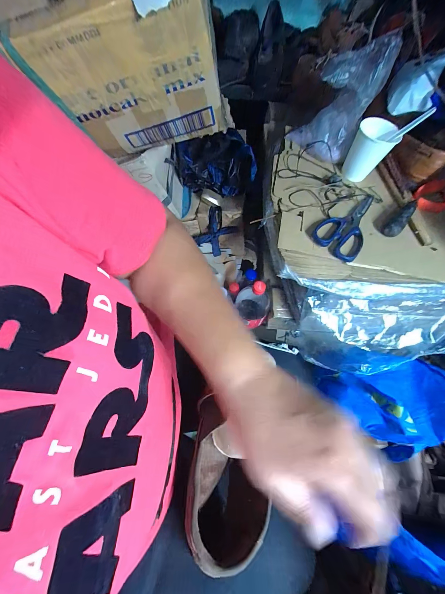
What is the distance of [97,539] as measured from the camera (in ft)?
0.465

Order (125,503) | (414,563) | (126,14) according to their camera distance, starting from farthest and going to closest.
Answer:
(414,563), (126,14), (125,503)

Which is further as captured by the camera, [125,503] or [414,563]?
[414,563]

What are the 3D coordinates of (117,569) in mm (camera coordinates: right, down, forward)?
(-67, 174, 154)

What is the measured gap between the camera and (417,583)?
411mm

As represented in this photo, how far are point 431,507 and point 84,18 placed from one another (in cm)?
96.6

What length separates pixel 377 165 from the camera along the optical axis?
472 mm

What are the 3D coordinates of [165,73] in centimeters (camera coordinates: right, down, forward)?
(-8.0, -31.5, 34.0)

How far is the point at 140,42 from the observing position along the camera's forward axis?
1.002 feet

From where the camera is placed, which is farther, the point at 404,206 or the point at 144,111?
the point at 404,206

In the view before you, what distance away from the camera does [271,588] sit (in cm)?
29.2

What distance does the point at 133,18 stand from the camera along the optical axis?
28.3 centimetres

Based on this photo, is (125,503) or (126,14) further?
(126,14)

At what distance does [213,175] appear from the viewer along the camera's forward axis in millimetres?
557

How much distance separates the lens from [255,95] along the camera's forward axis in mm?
723

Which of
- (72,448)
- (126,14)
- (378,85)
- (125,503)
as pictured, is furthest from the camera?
(378,85)

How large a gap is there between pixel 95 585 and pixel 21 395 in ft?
0.383

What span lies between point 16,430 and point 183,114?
1.534 ft

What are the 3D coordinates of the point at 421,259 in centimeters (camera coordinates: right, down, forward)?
(34.0, -6.4, 41.2)

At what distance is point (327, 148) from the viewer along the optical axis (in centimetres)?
48.1

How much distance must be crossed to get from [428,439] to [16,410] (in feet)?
1.824

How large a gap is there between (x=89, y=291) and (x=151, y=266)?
0.288 ft

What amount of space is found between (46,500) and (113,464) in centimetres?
3.9
